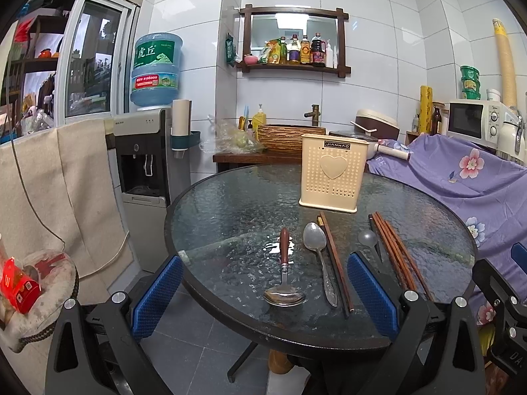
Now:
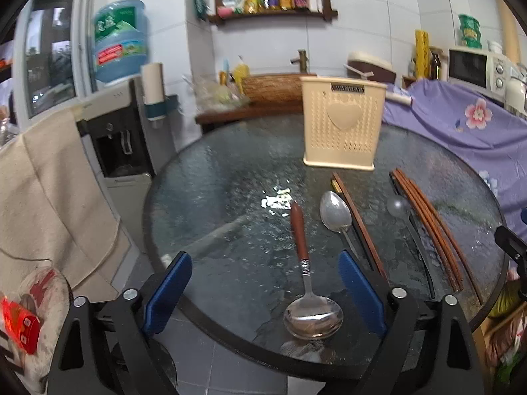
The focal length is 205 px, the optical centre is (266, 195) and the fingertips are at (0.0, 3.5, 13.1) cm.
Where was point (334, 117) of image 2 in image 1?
[325, 167]
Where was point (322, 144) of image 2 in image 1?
[315, 189]
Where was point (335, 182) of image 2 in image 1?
[320, 218]
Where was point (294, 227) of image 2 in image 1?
[281, 243]
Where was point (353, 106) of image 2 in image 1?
[340, 159]
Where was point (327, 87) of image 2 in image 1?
[321, 143]
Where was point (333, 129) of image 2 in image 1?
[324, 177]
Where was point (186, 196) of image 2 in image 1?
[196, 221]
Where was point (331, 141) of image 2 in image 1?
[322, 187]
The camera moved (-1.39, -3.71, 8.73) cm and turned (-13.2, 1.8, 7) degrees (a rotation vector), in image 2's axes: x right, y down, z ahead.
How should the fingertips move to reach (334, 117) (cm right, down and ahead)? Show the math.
Match in image 1: (325, 167)
Lens distortion: too large to triangulate
Estimated depth: about 30.0 cm
Right of the camera: about 11.0 cm
Down from the camera: about -12.5 cm
Offset = (right, down, depth) - fingertips = (11.0, -12.5, 30.0) - (0.0, 3.5, 13.1) = (11.0, -16.0, 16.9) cm
Would the fingertips close on that exact spot? no
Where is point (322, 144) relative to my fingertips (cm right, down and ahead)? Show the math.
Match in image 1: (315, 189)
Lens distortion: too large to triangulate
Estimated depth: about 33.7 cm
Right of the camera: about 9.8 cm
Down from the camera: about -8.7 cm
Offset = (right, down, depth) - fingertips = (9.8, -8.7, 33.7) - (0.0, 3.5, 13.1) = (9.8, -12.2, 20.6) cm
Would the fingertips close on that exact spot? no
